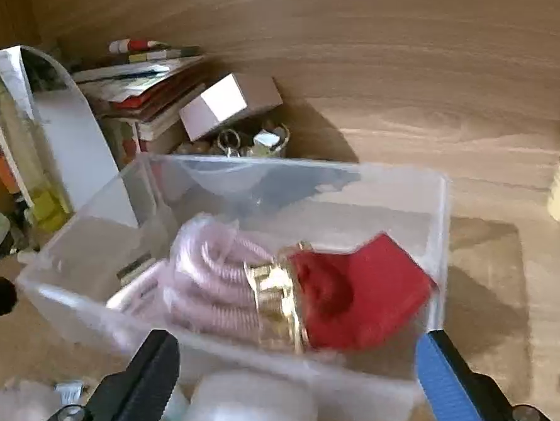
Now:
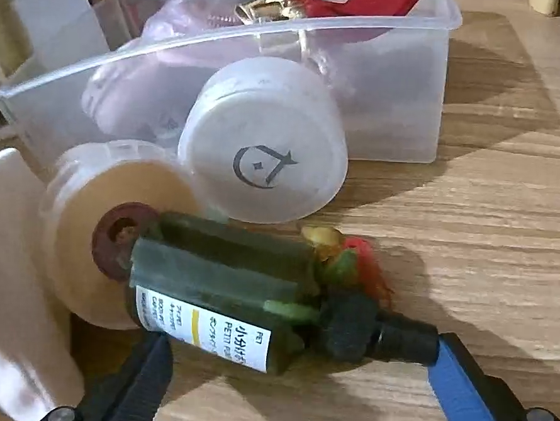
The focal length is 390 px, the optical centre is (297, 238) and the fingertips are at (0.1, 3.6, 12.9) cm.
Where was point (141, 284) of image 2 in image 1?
out of view
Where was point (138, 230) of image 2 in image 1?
out of view
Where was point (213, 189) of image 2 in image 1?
out of view
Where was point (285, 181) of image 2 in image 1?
out of view
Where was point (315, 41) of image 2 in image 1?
[307, 353]
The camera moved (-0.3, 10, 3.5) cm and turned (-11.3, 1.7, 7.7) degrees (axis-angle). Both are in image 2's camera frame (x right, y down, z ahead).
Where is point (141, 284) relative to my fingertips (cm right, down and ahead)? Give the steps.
Match in image 1: out of view, so can't triangulate
Depth by eye ≈ 10.9 cm
Right of the camera ≈ -4.6 cm
Down from the camera ≈ 1.4 cm
From the fingertips = (right, down, depth) - fingertips = (-4.6, 1.4, 10.9) - (0.1, 3.6, 12.9) = (-4.7, -2.2, -2.0) cm
Is that point where the fingertips would close? no
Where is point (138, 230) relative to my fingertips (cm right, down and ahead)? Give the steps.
Match in image 1: out of view, so can't triangulate
Depth by eye ≈ 12.4 cm
Right of the camera ≈ -5.4 cm
Down from the camera ≈ -0.3 cm
From the fingertips = (right, down, depth) - fingertips = (-5.4, -0.3, 12.4) - (0.1, 3.6, 12.9) = (-5.5, -3.9, -0.5) cm
Is that point where the fingertips would close? no
